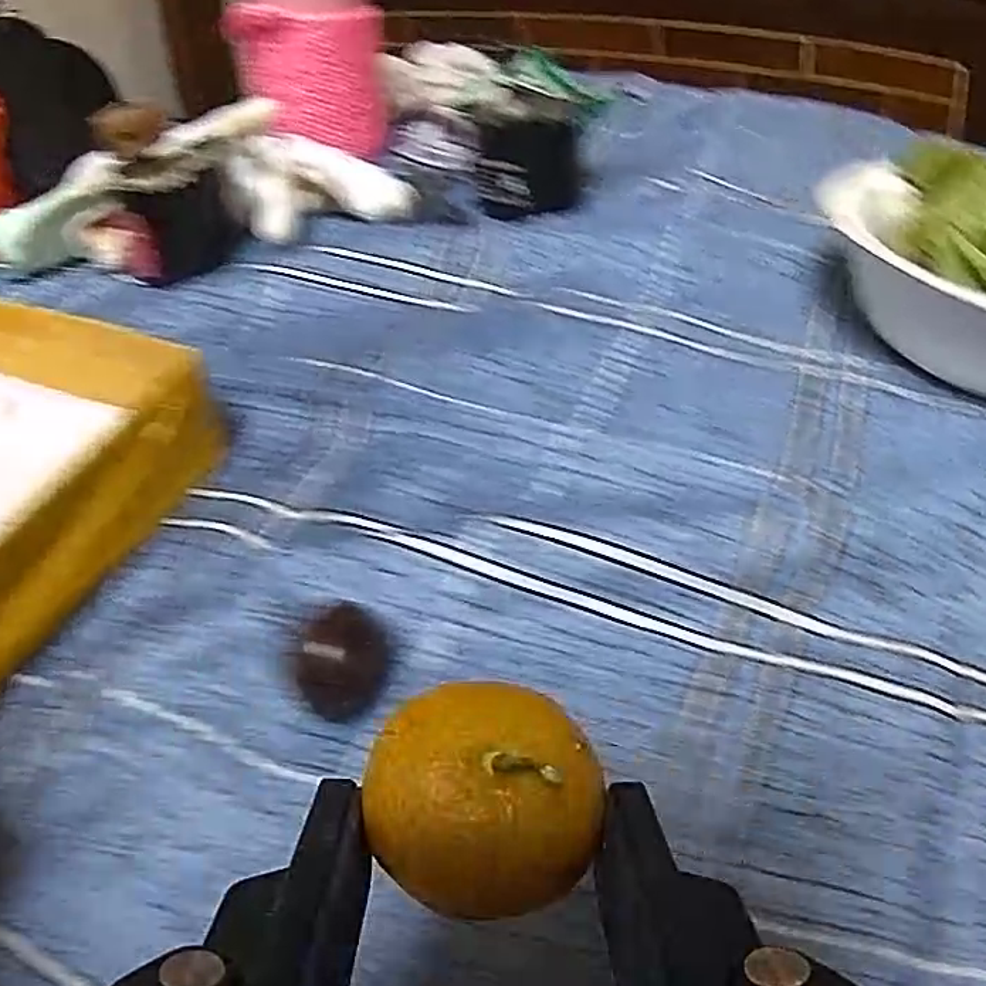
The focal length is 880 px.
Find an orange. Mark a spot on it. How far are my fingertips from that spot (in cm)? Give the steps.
Where the fingertips would meet: at (484, 823), depth ≈ 12.9 cm
Orange: at (480, 799), depth ≈ 10.5 cm
Ahead = object depth - fingertip depth = 10.5 - 12.9 = -2.4 cm
Right of the fingertips ≈ -0.1 cm
Down from the fingertips ≈ -1.0 cm
Total distance = sqrt(ahead^2 + right^2 + down^2) = sqrt((-2.4)^2 + (-0.1)^2 + (-1.0)^2) = 2.6 cm
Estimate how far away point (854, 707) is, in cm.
19.9
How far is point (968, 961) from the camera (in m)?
0.150
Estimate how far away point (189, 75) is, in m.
1.439
